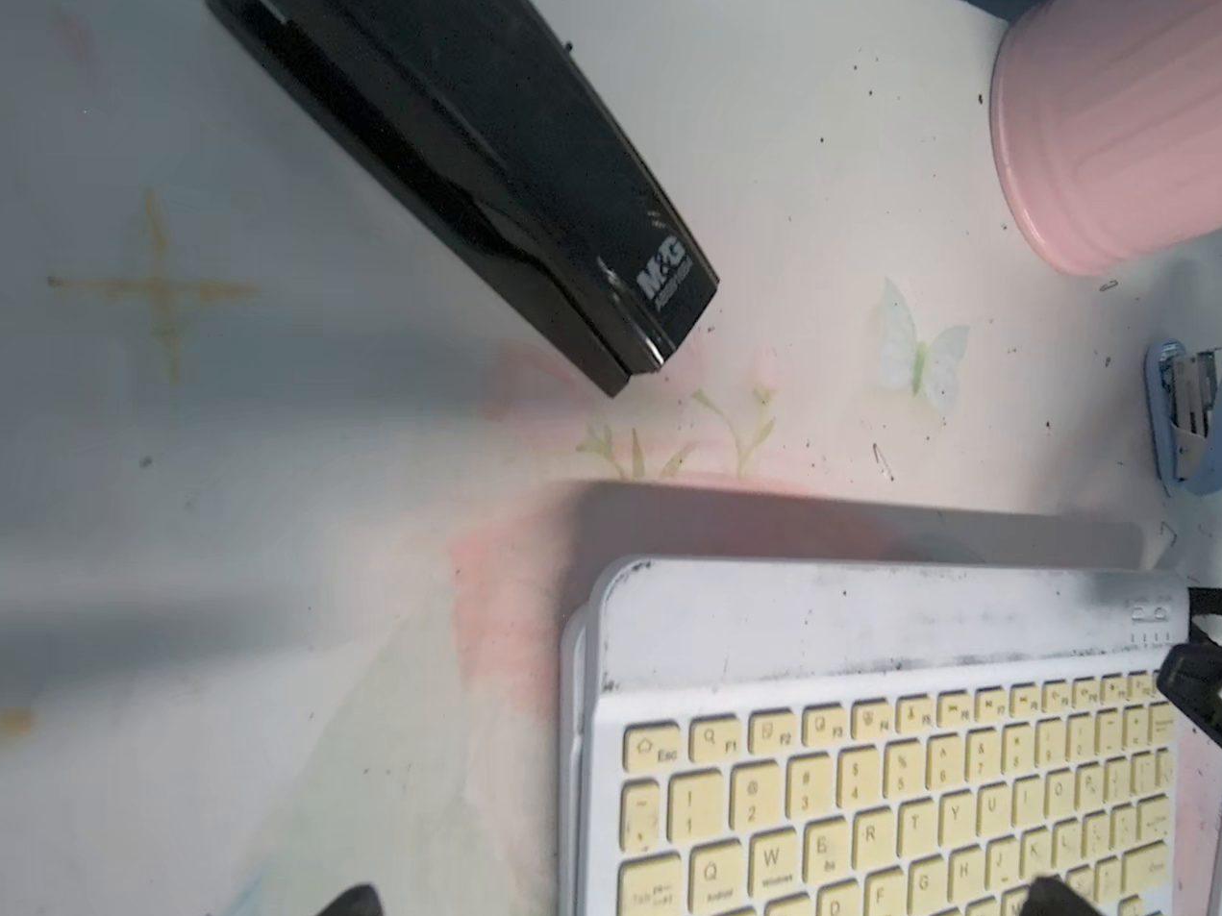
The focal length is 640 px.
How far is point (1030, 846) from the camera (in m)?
0.21
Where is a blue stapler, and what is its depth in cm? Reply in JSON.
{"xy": [1220, 415], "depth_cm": 25.1}
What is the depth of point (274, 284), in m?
0.12
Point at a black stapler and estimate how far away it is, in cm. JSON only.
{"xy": [481, 136], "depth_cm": 11.0}
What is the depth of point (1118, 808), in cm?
23.5
